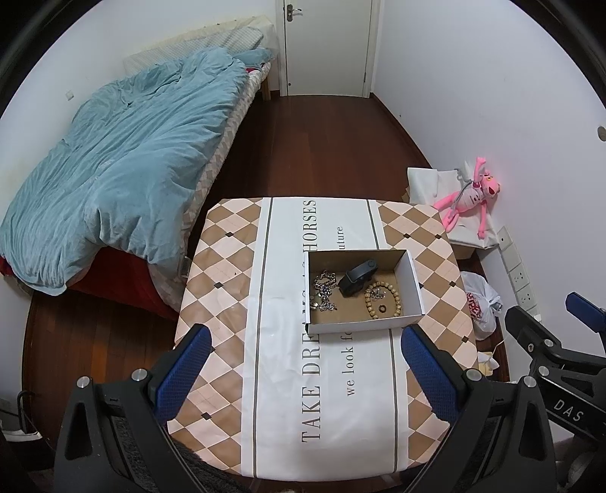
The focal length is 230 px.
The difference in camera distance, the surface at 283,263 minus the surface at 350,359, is 0.093 meters.
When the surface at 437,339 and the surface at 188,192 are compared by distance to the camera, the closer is the surface at 437,339.
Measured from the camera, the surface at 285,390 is 0.320 meters away.
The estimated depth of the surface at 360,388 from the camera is 0.321 meters.
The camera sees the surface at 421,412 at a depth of 0.290 meters.
